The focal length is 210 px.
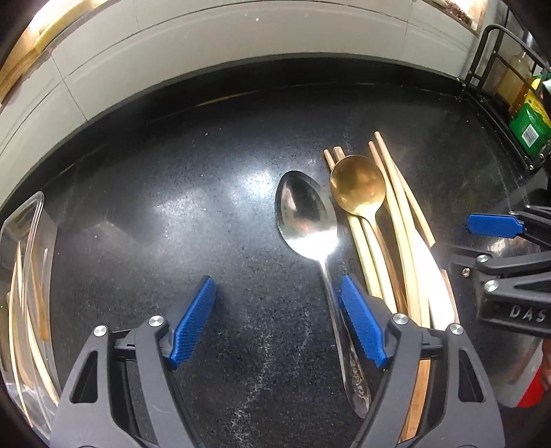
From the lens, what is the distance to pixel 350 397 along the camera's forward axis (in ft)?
0.289

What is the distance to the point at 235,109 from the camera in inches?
7.77

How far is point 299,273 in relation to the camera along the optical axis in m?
0.124

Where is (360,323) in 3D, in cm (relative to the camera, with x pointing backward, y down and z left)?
(-8.2, 4.5, -3.8)

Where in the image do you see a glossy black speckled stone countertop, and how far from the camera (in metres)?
(192,213), 0.143 metres

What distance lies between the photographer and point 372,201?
0.128 metres

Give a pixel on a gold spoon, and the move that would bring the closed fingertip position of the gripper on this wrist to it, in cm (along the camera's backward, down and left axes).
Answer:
[358, 183], offset (0.3, -6.1, -5.3)

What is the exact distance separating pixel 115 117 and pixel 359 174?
0.876ft

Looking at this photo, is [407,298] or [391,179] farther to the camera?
[391,179]

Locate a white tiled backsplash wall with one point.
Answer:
(241,37)

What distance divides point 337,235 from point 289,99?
16.1 cm

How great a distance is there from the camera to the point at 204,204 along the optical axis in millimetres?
146

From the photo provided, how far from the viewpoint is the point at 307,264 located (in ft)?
0.414

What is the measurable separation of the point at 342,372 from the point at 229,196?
0.138 meters

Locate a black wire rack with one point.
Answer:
(489, 51)

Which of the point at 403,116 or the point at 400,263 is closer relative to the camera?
the point at 400,263

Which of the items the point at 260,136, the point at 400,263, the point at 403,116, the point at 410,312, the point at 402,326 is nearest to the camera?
the point at 402,326

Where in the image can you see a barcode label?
(530, 136)

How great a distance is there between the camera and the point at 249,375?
0.097 metres

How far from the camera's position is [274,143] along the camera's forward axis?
0.563 ft

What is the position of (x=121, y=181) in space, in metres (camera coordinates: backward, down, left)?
(-0.161, -0.041, 0.149)
